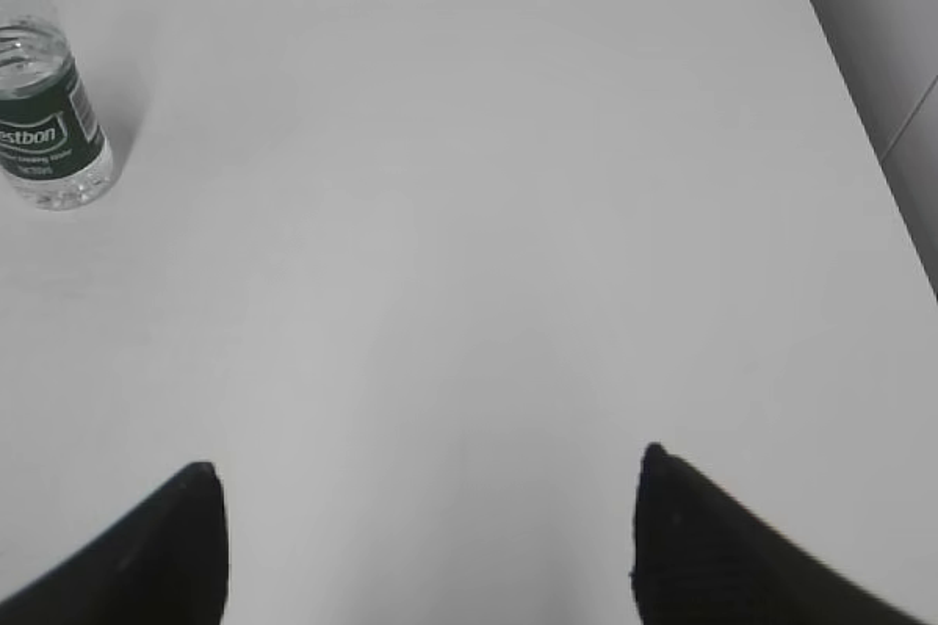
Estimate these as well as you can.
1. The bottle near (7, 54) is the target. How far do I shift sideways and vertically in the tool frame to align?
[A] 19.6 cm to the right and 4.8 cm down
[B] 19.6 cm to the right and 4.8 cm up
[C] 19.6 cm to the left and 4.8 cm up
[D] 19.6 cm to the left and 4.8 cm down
C
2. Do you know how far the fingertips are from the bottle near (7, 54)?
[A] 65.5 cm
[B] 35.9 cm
B
